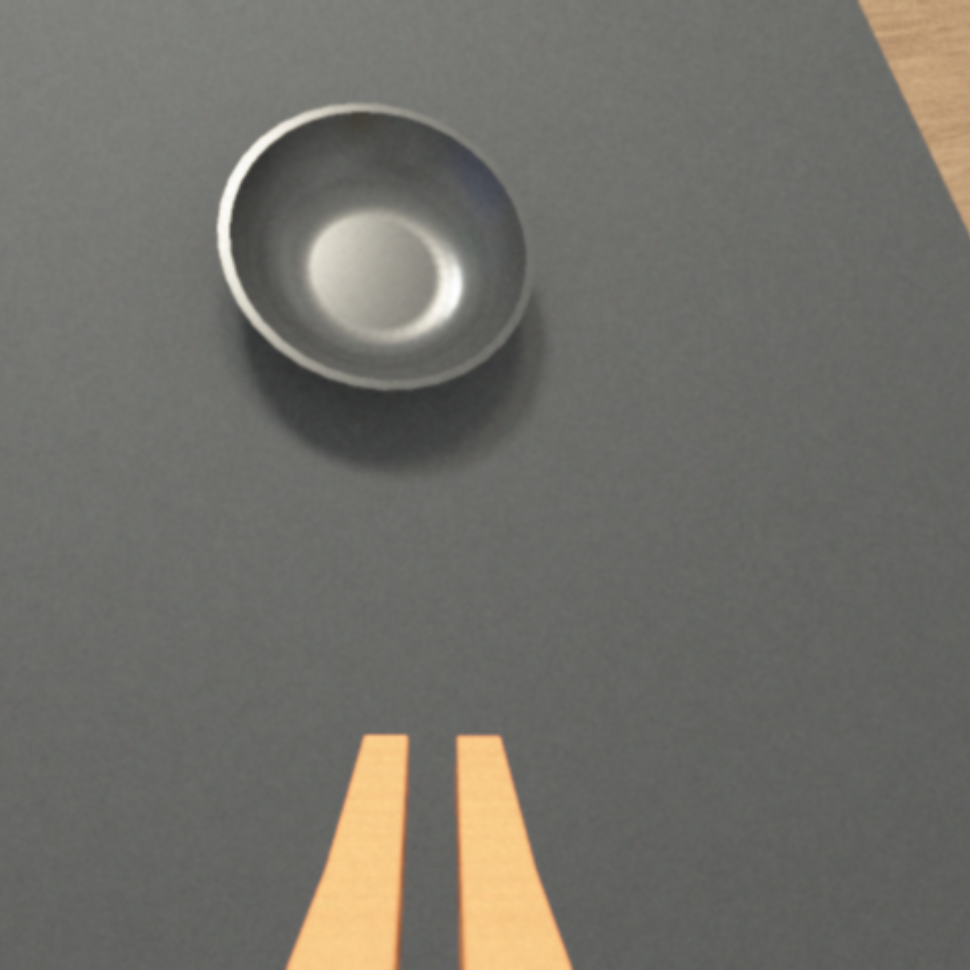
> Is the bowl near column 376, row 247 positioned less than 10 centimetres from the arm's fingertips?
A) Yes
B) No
B
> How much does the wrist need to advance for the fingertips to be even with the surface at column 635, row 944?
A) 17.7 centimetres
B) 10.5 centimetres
B
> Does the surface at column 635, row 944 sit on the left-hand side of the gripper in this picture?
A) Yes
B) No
B
